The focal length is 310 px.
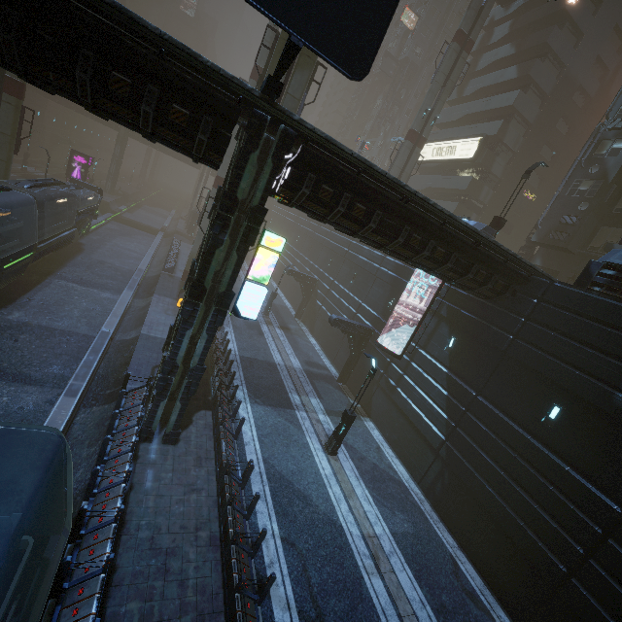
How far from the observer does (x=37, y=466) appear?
561cm

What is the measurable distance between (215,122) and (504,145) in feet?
123

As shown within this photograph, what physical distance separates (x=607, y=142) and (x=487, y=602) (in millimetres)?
30469

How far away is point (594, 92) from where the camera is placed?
34781 mm

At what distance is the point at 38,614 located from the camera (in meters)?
6.93

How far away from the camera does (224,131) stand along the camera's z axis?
837 cm

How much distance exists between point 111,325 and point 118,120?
13835 millimetres

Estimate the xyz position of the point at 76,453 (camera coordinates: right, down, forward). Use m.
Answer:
(-8.43, 5.11, 11.17)

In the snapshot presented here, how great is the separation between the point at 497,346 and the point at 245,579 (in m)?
13.5

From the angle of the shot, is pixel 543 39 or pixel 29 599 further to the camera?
pixel 543 39

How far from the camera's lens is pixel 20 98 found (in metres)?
21.4

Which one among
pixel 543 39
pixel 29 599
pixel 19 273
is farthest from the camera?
pixel 543 39

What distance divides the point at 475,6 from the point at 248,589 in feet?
143

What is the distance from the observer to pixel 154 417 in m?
11.5

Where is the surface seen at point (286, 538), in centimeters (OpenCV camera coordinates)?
(-85, 784, 1070)

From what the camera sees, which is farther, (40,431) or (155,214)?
(155,214)

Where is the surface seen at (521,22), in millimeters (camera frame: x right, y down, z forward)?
(23109, -31648, 34156)

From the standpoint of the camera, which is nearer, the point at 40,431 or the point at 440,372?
the point at 40,431

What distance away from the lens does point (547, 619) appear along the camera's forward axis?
1073 cm

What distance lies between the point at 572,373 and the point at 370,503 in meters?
9.81

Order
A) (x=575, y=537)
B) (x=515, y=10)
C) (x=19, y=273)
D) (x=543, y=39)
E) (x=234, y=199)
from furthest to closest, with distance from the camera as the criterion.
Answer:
(x=515, y=10) → (x=543, y=39) → (x=19, y=273) → (x=575, y=537) → (x=234, y=199)

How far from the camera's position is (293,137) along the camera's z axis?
9250 mm

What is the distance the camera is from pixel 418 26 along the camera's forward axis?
5325cm
